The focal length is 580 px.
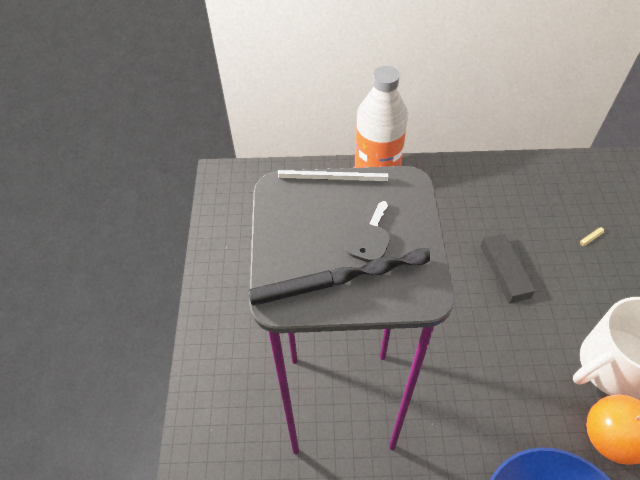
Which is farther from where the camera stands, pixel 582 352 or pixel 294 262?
pixel 582 352

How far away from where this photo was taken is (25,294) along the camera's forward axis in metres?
1.620

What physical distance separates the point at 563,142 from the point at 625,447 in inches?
35.27

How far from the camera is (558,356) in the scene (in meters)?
0.664

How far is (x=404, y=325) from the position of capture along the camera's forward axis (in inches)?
13.69

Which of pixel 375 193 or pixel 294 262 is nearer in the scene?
pixel 294 262

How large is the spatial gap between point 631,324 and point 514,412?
0.570 feet

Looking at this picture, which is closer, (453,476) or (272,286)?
(272,286)

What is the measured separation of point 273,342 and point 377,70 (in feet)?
1.298

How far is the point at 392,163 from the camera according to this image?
29.15 inches

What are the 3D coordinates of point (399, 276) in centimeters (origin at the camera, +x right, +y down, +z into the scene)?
(5.0, 2.3, 36.4)

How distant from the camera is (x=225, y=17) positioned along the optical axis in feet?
3.364

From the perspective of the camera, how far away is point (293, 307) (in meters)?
0.352

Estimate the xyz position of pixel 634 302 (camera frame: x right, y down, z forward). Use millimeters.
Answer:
(339, 67, 624)

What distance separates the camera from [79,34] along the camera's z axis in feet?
7.553

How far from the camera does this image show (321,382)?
0.651 m

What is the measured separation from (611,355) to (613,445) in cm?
8.8
